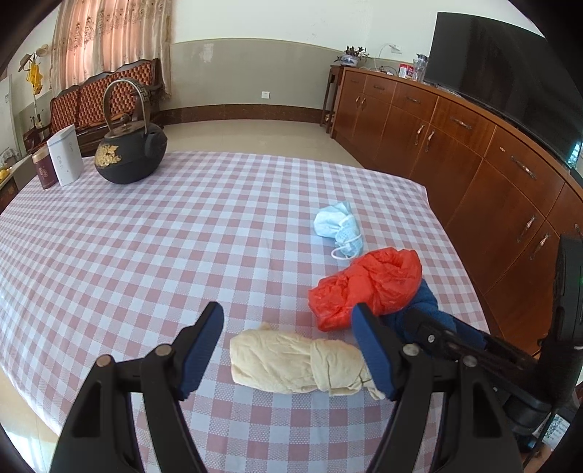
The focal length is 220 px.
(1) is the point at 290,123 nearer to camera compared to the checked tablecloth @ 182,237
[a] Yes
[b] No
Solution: [b] No
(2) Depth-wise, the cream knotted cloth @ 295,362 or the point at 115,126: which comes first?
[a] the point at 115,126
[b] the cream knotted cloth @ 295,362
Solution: [b] the cream knotted cloth @ 295,362
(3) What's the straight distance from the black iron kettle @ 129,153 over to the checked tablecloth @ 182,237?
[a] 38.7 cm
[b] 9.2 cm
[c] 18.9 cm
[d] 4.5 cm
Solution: [c] 18.9 cm
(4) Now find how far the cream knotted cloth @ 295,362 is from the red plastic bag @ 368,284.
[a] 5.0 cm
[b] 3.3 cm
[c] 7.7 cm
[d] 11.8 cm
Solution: [c] 7.7 cm
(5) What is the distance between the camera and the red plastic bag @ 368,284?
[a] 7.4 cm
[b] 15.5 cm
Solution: [b] 15.5 cm
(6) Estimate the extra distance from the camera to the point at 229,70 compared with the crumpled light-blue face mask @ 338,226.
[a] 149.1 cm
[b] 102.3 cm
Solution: [a] 149.1 cm
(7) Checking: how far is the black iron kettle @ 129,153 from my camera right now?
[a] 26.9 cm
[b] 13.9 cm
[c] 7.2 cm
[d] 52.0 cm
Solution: [a] 26.9 cm
